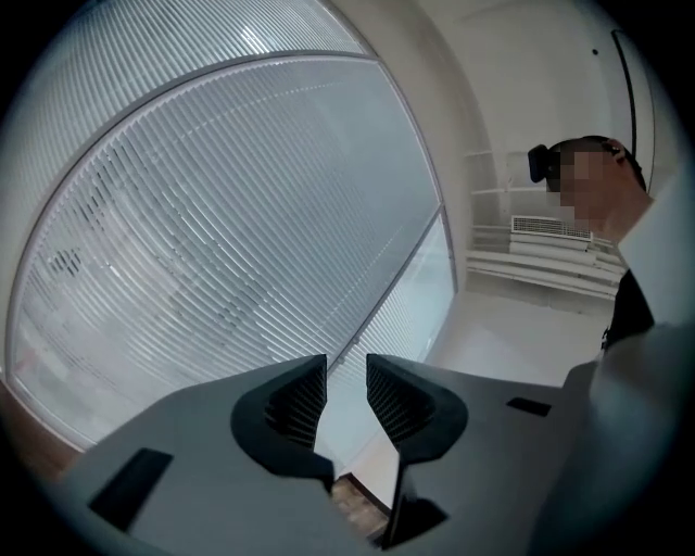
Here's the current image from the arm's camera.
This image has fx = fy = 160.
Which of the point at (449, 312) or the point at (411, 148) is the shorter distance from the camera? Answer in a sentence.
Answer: It's the point at (411, 148).
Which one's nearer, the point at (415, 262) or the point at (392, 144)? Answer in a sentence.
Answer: The point at (392, 144) sits closer.
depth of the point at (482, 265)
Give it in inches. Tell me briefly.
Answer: About 57.0 inches from the camera.
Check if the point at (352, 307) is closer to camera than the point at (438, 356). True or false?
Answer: true
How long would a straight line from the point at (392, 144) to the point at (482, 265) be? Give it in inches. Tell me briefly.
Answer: roughly 63.8 inches
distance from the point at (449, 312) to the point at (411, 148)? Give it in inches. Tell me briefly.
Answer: Estimated: 47.7 inches.
